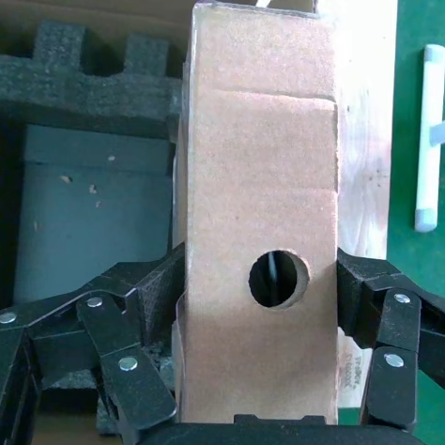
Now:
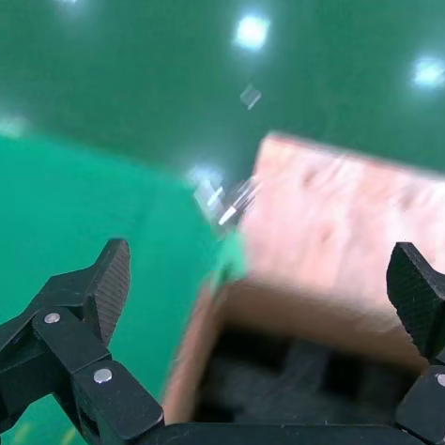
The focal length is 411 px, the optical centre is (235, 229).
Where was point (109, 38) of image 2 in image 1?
out of view
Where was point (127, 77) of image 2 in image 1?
out of view
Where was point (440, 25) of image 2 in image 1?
out of view
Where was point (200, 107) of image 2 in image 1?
out of view
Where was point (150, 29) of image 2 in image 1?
out of view
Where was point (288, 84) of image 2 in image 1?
out of view
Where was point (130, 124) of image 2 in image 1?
out of view
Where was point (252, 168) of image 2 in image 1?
out of view
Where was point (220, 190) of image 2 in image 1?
out of view
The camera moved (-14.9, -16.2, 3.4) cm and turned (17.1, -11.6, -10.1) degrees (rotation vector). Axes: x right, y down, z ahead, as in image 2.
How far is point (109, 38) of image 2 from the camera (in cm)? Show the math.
Match in image 1: out of view, so can't triangulate
Depth ≈ 52.2 cm
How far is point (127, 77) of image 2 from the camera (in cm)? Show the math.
Match in image 1: out of view, so can't triangulate
Depth ≈ 50.8 cm
